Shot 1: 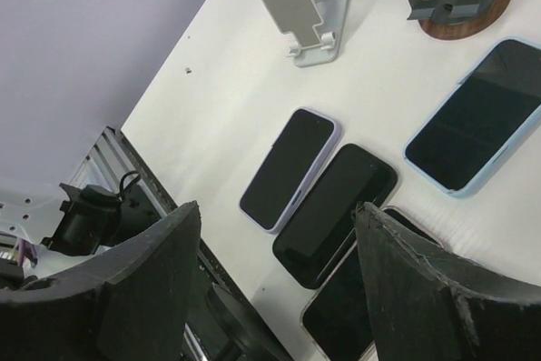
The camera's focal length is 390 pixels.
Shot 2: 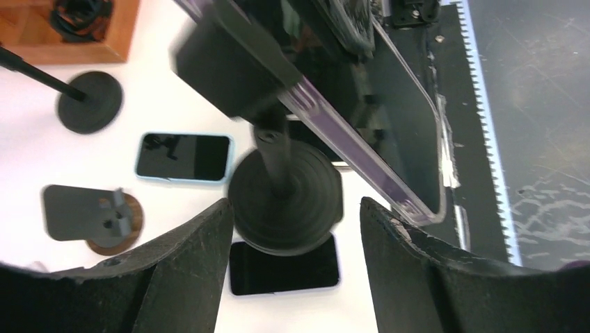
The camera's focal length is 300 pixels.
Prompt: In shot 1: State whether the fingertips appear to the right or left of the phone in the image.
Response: left

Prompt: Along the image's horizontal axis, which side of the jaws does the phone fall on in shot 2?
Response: left

